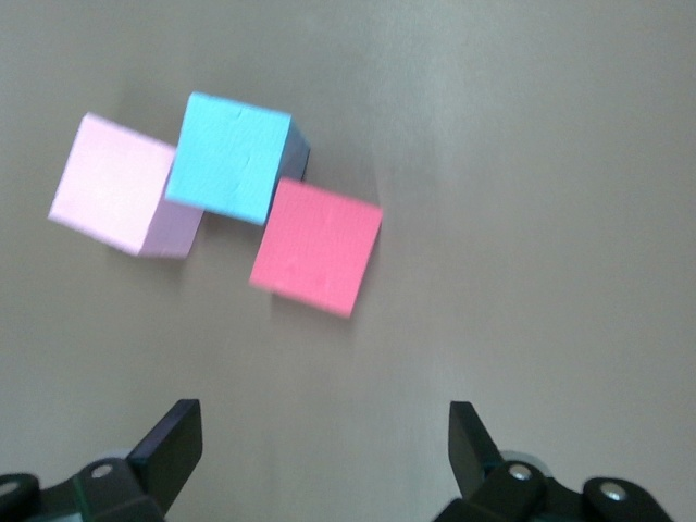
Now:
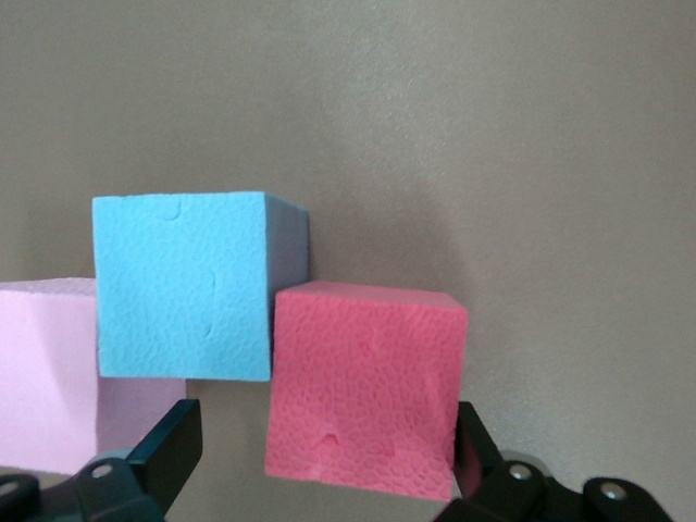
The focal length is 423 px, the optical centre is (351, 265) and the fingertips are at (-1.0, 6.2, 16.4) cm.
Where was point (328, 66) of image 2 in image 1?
[348, 59]
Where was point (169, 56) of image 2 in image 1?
[248, 19]
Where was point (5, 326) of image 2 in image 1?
[117, 150]
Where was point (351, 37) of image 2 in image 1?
[367, 45]
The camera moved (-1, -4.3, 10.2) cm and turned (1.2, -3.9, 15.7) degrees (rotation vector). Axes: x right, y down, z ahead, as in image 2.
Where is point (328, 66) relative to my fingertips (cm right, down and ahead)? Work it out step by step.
Match in image 1: (348, 59)
Lens distortion: small
Corrected for the turn = (348, 59) rotated by (-1.2, 3.9, -15.7) degrees = (323, 75)
Parallax in y = 75 - 66 = 9 px, too small to triangulate
Estimated depth ≈ 18.5 cm
Right of the camera = (x - centre x) × depth / focal length = (328 - 351) × 18.5 / 423 = -1.0 cm
Down from the camera = (y - centre y) × depth / focal length = (66 - 265) × 18.5 / 423 = -8.7 cm
Offset = (right, down, depth) - fingertips = (-1.0, -8.7, 18.5) - (-1.0, 6.2, 16.4) = (0.0, -14.9, 2.1) cm
Between the fingers? no
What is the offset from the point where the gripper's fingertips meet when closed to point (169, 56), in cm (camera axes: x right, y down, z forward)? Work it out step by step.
Match in image 1: (248, 19)
Lens distortion: small
Corrected for the turn = (248, 19) rotated by (-1.2, 3.9, -15.7) degrees = (219, 67)
Parallax in x = 219 - 169 = 50 px
Pixels from centre = 219 - 351 = -132 px
Depth = (focal length × move right - pixels from centre × move ahead) / parallax = (423 × (-1) - (-132) × 10.2) / 50 = (-423 - (-1346.4)) / 50 = 923.4 / 50 = 18.5 cm
Right of the camera ≈ -8.1 cm
Down from the camera ≈ -9.3 cm
Offset = (right, down, depth) - fingertips = (-8.1, -9.3, 18.5) - (-1.0, 6.2, 16.4) = (-7.1, -15.5, 2.1) cm
Between the fingers? no
